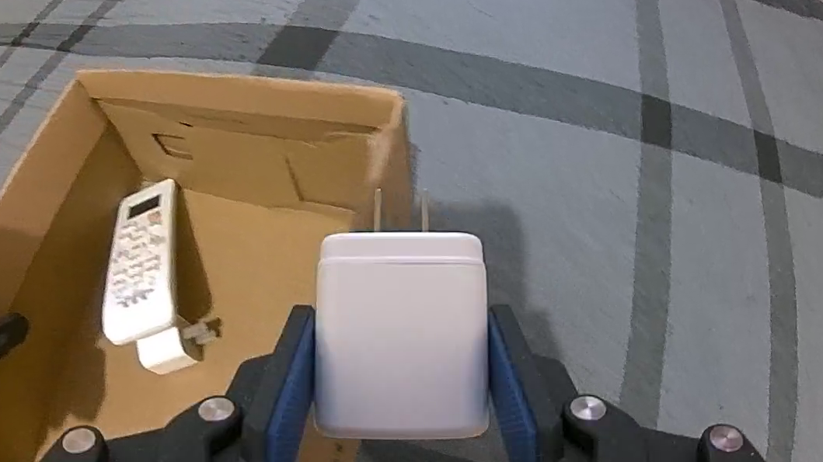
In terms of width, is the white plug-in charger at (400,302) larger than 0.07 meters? No.
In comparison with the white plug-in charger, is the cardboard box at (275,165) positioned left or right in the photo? Left.
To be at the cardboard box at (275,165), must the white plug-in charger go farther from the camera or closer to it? Farther.
